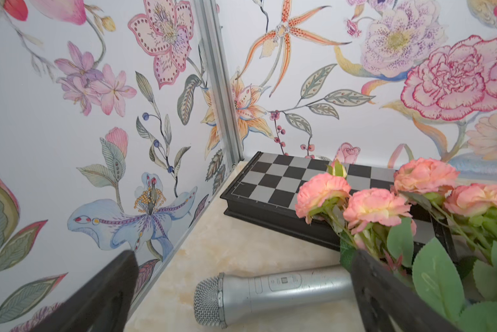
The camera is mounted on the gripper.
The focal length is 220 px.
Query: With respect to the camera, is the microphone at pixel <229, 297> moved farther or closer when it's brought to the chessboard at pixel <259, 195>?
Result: farther
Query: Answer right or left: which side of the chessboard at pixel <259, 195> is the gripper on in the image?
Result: left
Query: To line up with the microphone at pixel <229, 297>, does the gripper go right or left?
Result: left
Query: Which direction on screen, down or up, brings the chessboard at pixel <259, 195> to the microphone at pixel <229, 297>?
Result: down
